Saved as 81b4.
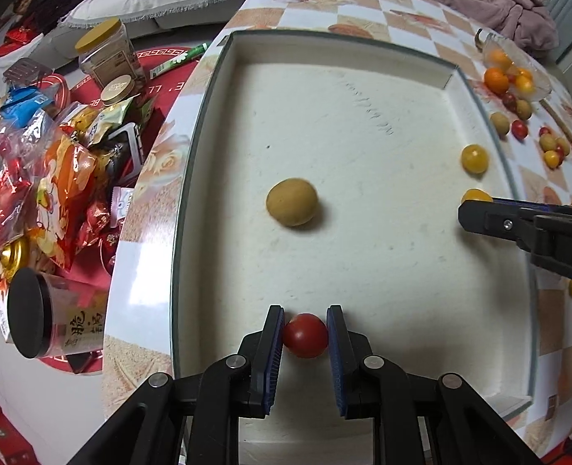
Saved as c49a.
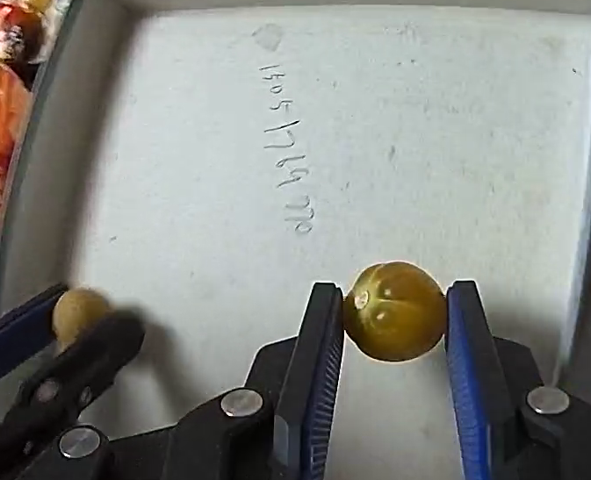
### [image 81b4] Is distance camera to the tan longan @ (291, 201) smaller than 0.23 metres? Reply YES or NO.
YES

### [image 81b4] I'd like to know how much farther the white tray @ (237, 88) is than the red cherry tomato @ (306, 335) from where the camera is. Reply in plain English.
The white tray @ (237, 88) sits deeper in the scene than the red cherry tomato @ (306, 335), by 0.072 metres.

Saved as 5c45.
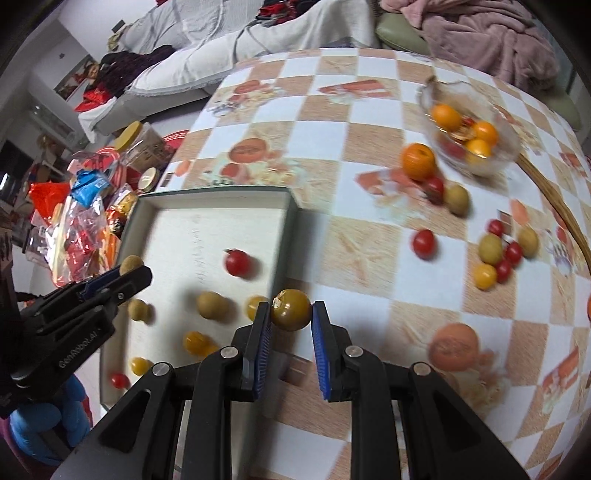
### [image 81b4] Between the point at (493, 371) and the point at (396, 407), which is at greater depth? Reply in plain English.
Seen from the camera, of the point at (493, 371) and the point at (396, 407) the further one is the point at (493, 371).

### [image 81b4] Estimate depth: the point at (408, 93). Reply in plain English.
The camera is separated from the point at (408, 93) by 0.184 metres.

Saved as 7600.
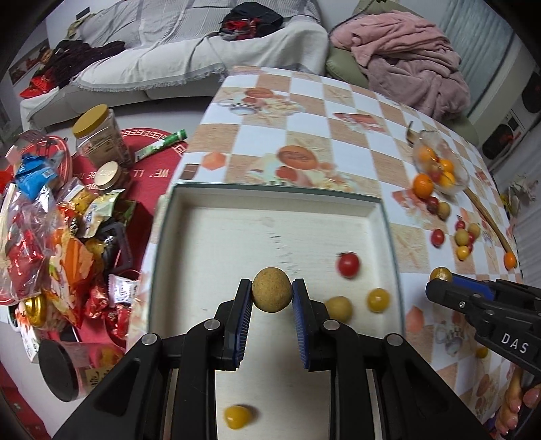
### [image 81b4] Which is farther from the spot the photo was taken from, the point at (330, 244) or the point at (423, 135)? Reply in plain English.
Depth comparison of the point at (330, 244) and the point at (423, 135): the farther is the point at (423, 135).

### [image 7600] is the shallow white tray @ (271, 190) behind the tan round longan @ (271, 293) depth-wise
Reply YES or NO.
YES

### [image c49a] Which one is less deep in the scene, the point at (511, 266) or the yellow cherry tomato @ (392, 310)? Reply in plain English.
Looking at the point at (511, 266) and the yellow cherry tomato @ (392, 310), the camera sits closer to the yellow cherry tomato @ (392, 310).

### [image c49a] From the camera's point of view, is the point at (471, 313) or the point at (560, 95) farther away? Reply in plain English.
Of the two, the point at (560, 95) and the point at (471, 313), the farther is the point at (560, 95).

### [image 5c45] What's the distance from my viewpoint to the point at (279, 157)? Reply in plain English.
The point at (279, 157) sits 0.239 metres from the camera.

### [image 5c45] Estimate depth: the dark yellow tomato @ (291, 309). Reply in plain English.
The dark yellow tomato @ (291, 309) has a depth from the camera of 0.113 metres.

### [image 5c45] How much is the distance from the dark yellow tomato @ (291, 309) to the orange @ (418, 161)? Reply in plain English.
The distance from the dark yellow tomato @ (291, 309) to the orange @ (418, 161) is 0.166 metres.

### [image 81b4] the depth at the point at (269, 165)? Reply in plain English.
The scene depth at the point at (269, 165) is 0.155 metres.

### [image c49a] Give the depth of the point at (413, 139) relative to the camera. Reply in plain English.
The range from the camera to the point at (413, 139) is 0.159 metres.

